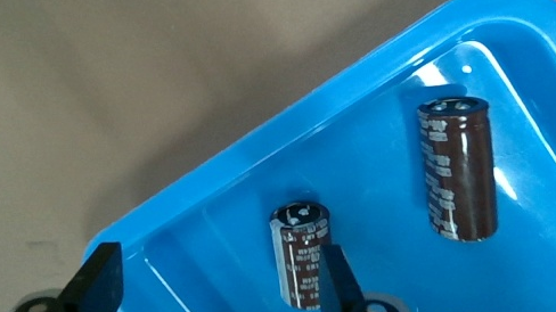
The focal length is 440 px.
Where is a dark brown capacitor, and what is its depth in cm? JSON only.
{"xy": [455, 122], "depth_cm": 18.6}
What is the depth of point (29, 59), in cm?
23.9
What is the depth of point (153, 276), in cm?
25.7
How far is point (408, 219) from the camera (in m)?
0.231
